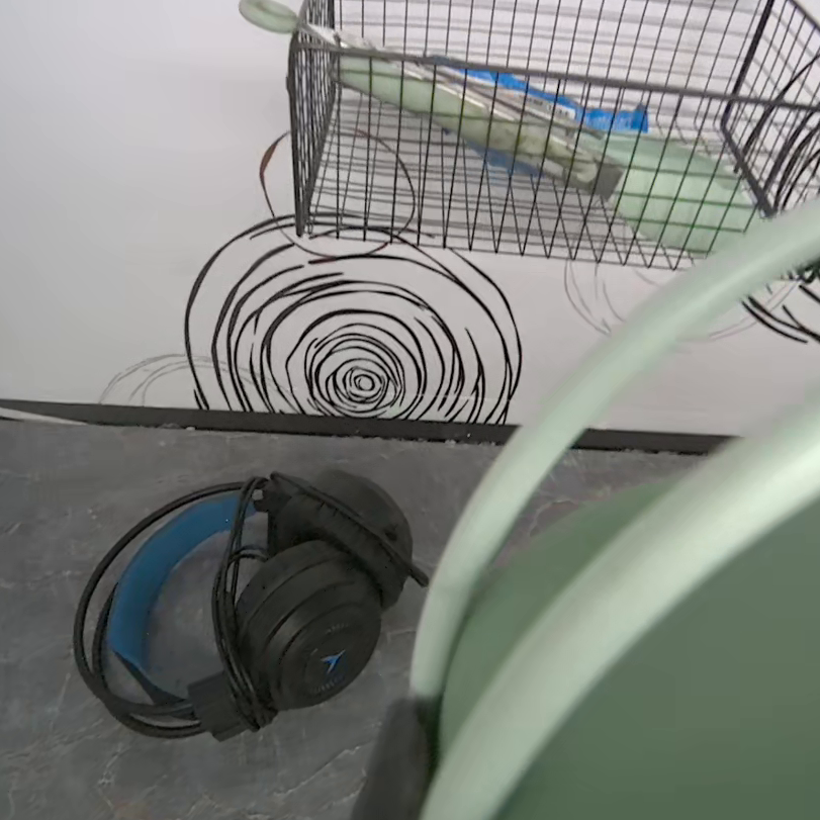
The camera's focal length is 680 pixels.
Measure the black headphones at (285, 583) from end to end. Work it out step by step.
Actual size: about 25.0 cm
Opposite edges: (79, 673), (409, 530)
Size in the image = sqrt((409 - 79)^2 + (673 - 530)^2) = 360 px
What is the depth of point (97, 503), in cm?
56.4
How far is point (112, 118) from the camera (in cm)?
49.9
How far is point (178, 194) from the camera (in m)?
0.540
